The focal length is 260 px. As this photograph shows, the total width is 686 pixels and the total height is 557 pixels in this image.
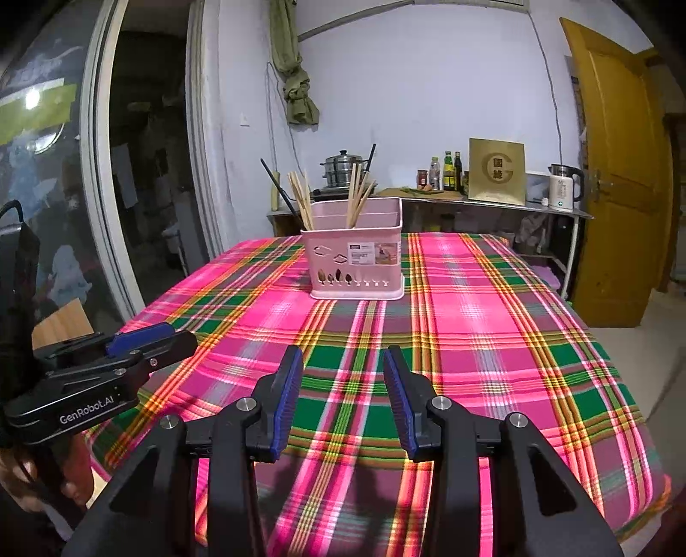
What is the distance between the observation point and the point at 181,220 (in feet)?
5.812

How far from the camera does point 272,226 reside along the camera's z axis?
5.069 feet

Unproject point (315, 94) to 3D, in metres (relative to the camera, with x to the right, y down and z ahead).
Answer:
(-0.185, -1.378, 1.504)

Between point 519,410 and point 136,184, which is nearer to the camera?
point 519,410

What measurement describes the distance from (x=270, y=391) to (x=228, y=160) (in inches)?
54.53

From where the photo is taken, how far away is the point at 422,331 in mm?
306

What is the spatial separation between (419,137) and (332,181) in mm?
649

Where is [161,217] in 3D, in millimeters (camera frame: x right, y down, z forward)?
(-2068, -801, 2446)

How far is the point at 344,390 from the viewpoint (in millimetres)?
240

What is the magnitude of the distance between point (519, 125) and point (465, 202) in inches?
32.43

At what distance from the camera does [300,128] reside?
1663 mm

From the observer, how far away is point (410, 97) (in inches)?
52.39

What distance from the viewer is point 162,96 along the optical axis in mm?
1515

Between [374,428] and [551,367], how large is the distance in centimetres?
20.4

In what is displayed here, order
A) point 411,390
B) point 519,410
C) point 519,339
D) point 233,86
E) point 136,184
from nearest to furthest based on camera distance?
1. point 411,390
2. point 519,410
3. point 519,339
4. point 233,86
5. point 136,184

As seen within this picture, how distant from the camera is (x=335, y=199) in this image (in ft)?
4.503

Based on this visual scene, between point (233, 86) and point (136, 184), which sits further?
point (136, 184)

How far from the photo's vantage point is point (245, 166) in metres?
1.257

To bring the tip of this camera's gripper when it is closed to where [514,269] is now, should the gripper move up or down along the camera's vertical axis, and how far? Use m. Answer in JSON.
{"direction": "up", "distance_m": 0.071}

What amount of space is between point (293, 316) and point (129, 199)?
271.6 centimetres

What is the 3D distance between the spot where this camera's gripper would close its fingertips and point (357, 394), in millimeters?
123

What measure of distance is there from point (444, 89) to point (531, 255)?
1.177 m

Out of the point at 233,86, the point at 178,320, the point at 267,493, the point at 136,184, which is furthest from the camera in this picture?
the point at 136,184

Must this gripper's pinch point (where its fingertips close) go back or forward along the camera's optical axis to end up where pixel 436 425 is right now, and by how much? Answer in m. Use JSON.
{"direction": "back", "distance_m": 0.060}

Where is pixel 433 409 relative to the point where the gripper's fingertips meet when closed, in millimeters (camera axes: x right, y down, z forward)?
(28, 2, -56)

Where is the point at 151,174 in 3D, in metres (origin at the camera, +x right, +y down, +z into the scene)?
(-2.098, -1.257, 2.165)

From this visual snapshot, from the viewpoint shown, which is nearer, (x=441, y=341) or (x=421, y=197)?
(x=441, y=341)
